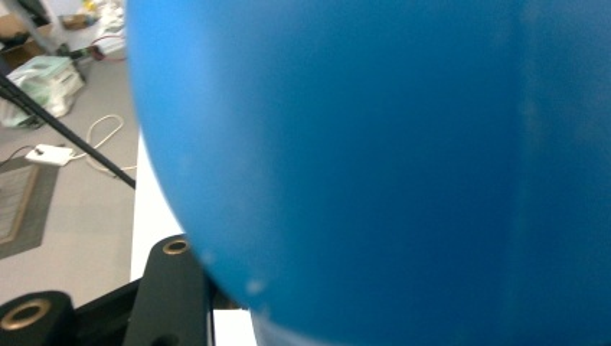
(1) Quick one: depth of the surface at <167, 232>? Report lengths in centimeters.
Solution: Looks like 34.9 cm.
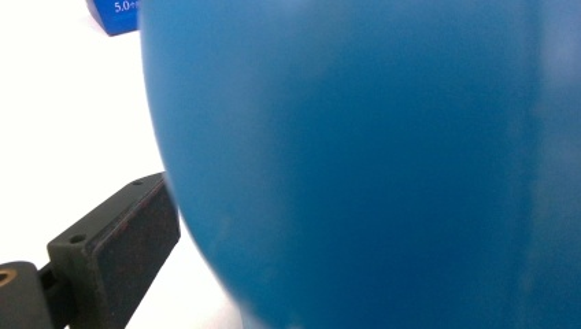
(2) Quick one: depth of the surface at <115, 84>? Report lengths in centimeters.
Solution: Looks like 30.1 cm.
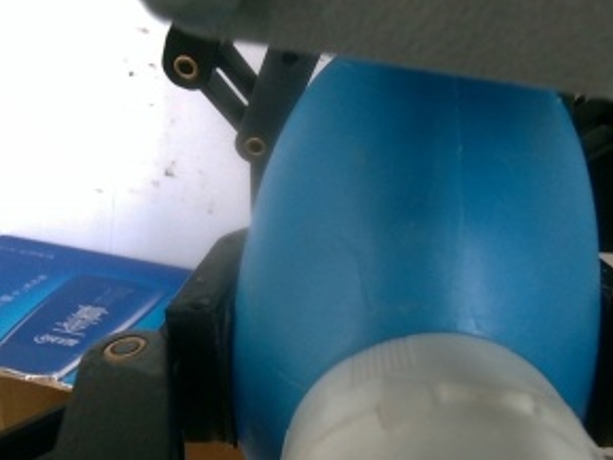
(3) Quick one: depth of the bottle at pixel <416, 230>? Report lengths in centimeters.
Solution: Looks like 6.4 cm.
